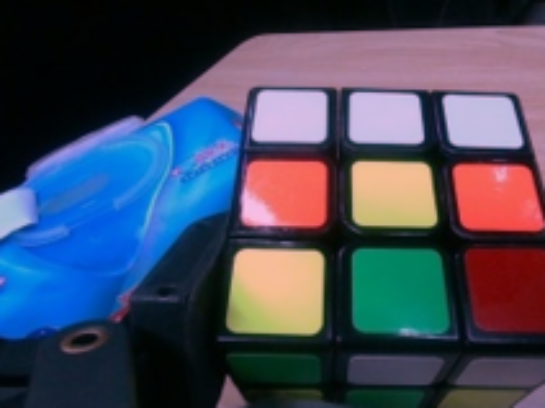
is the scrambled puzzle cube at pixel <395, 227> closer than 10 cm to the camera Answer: Yep
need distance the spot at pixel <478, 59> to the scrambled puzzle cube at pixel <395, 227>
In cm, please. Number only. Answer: 35.7
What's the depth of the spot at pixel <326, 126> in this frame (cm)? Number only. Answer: 8.2
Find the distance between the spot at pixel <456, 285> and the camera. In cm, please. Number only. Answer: 6.6
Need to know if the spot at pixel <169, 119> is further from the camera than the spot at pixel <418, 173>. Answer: Yep
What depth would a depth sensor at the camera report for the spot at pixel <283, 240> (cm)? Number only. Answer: 7.2
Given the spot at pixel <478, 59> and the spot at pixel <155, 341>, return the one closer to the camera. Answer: spot at pixel <155, 341>
